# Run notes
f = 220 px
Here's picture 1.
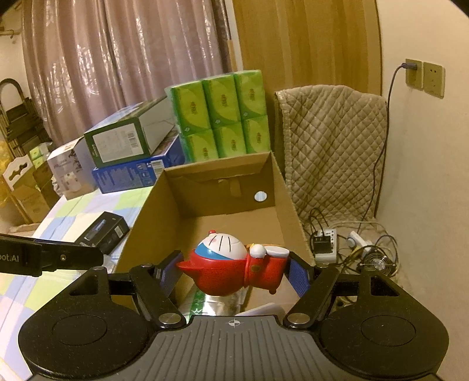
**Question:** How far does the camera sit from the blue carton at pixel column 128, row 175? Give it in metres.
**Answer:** 0.602m, roughly.

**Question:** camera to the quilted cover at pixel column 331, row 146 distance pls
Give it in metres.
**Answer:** 0.670m.

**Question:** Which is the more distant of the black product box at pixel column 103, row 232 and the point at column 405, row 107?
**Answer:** I think the point at column 405, row 107.

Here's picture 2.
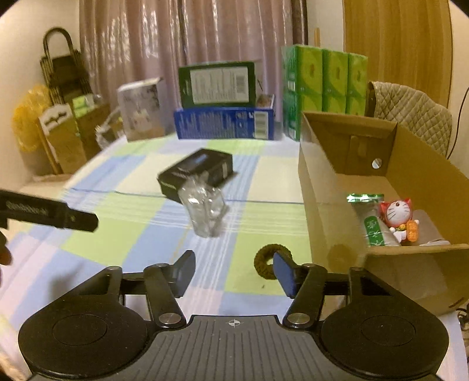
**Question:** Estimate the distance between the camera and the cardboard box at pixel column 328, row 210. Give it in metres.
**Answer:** Maybe 0.188m.

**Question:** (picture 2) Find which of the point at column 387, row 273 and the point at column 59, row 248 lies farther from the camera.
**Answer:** Looks like the point at column 59, row 248.

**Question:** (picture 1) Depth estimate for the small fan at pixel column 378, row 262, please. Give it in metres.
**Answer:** Close to 0.598m.

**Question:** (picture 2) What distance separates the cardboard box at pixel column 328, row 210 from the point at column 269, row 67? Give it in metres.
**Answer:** Close to 1.443m.

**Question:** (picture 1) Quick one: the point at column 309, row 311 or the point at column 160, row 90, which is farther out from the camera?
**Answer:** The point at column 160, row 90, I'd say.

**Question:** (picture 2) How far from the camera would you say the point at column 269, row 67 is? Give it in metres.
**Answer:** I'd say 1.277m.

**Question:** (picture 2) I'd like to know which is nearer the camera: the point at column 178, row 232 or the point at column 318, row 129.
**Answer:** The point at column 178, row 232, I think.

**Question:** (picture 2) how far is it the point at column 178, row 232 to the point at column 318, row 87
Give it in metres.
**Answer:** About 0.488m.

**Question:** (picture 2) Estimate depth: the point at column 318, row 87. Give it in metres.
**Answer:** Approximately 0.485m.

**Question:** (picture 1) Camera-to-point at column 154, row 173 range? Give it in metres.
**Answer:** Around 0.600m.

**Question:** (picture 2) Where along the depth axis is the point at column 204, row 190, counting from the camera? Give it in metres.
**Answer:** Around 0.299m.

